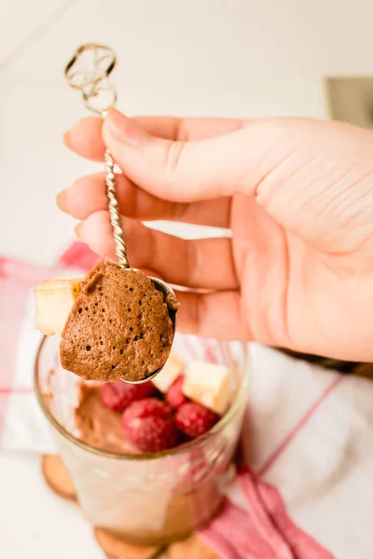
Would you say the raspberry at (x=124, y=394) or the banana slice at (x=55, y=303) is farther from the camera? raspberry
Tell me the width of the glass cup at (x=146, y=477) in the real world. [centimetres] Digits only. 8.7
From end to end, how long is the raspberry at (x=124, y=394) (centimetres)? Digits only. 2.3
